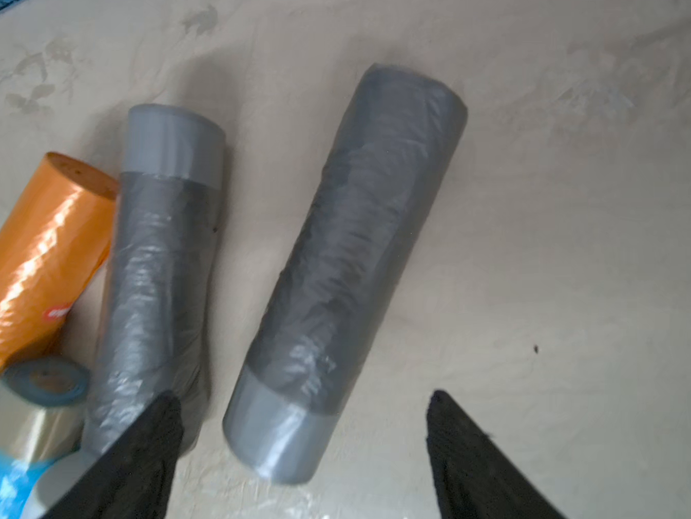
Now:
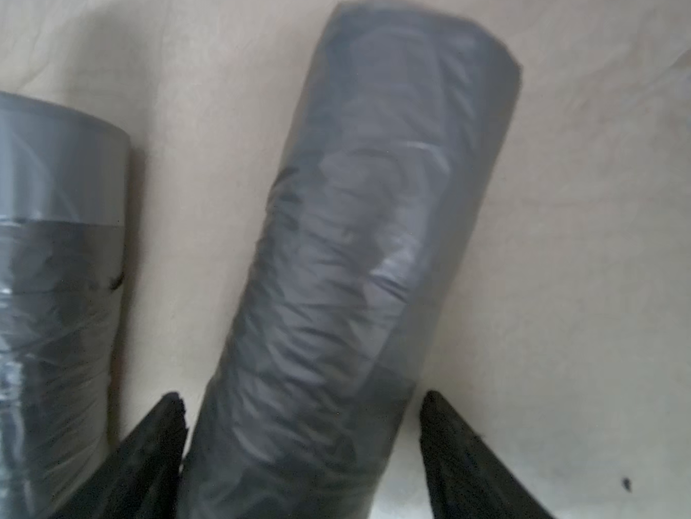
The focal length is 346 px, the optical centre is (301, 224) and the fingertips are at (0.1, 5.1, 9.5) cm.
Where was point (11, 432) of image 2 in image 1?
[165, 301]
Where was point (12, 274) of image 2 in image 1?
[171, 208]
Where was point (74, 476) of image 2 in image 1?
[190, 342]
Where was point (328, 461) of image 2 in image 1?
[356, 301]
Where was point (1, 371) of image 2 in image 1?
[163, 263]
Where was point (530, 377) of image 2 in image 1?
[478, 285]
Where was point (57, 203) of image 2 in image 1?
[195, 171]
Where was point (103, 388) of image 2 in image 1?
[204, 296]
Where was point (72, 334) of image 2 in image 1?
[197, 251]
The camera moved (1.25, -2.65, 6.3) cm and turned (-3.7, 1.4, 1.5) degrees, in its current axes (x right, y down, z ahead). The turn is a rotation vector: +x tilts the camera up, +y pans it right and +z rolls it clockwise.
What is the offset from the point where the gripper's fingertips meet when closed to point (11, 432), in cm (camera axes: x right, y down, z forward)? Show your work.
Same point in image 1: (165, 301)
Lens distortion: small
Without the rotation = (165, 301) rotated by (3.7, -1.4, -1.5) degrees = (159, 282)
Parallax in y = 282 - 432 = -150 px
Pixels from centre = 282 - 224 = 58 px
Depth = (focal length * move down - pixels from centre * move ahead) / parallax = (346 * (-2.65) - 58 * 6.3) / (-150) = (-916.9 - 365.4) / (-150) = -1282.3 / (-150) = 8.5 cm
Right of the camera: about -7.2 cm
Down from the camera: about 4.8 cm
From the fingertips = (right, down, depth) - fingertips = (-7.2, 4.8, 8.5) - (0.1, 5.1, 9.5) = (-7.3, -0.3, -1.0) cm
Would closing now pinch that exact spot? no
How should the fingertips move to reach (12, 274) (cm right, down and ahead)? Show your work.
Same point in image 1: (171, 208)
Lens distortion: small
Without the rotation = (171, 208) rotated by (3.7, -1.4, -1.5) degrees = (160, 189)
Parallax in x = 160 - 12 = 148 px
Pixels from centre = 160 - 301 = -141 px
Depth = (focal length * move right - pixels from centre * move ahead) / parallax = (346 * 1.25 - (-141) * 6.3) / 148 = (432.5 - (-888.3)) / 148 = 1320.8 / 148 = 8.9 cm
Right of the camera = (x - centre x) * depth / focal length = (12 - 301) * 8.9 / 346 = -7.4 cm
Down from the camera = (y - centre y) * depth / focal length = (274 - 224) * 8.9 / 346 = 1.3 cm
From the fingertips = (right, down, depth) - fingertips = (-7.4, 1.3, 8.9) - (0.1, 5.1, 9.5) = (-7.5, -3.8, -0.6) cm
Would closing now pinch that exact spot? no
